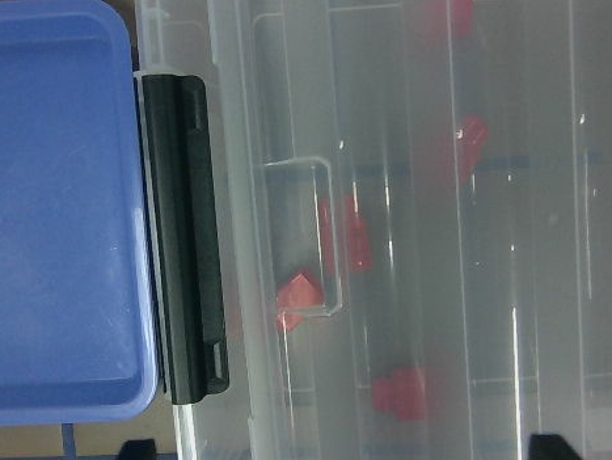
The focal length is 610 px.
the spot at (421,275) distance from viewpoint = 19.1 in
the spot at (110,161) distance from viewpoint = 18.9 in
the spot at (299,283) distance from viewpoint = 19.1 in
